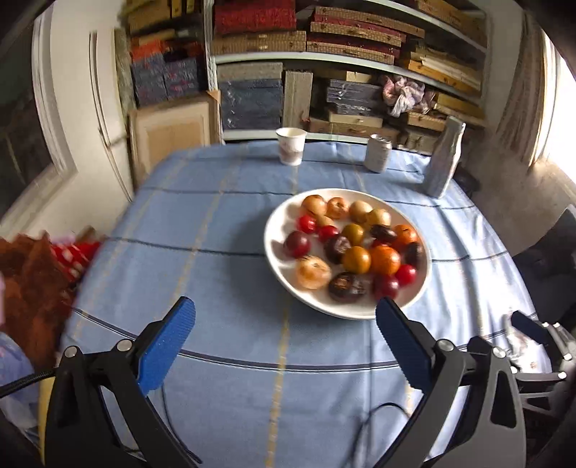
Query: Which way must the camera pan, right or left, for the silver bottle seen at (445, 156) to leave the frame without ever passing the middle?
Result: left
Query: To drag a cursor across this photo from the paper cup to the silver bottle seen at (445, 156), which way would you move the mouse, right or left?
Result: right
